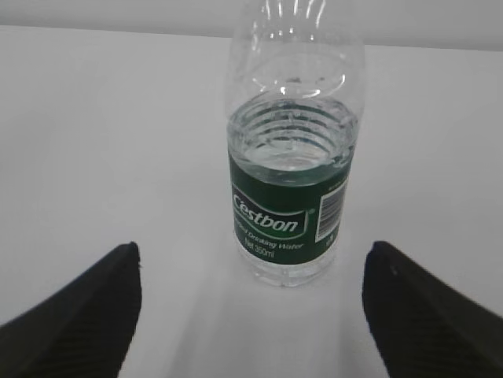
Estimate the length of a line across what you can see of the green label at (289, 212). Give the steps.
Real size ≈ 5.2 cm
Edges: (233, 209), (340, 216)
Size in pixels = √((340 − 233)² + (216 − 209)²) = 107 px
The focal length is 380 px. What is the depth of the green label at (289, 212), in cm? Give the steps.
Distance = focal length × real size ÷ size in pixels = 380 × 5.2 ÷ 107 = 18.5 cm
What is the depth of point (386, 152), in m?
0.30
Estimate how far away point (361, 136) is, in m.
0.32
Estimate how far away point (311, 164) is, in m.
0.15
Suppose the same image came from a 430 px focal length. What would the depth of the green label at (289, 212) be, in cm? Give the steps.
Distance = focal length × real size ÷ size in pixels = 430 × 5.2 ÷ 107 = 20.9 cm
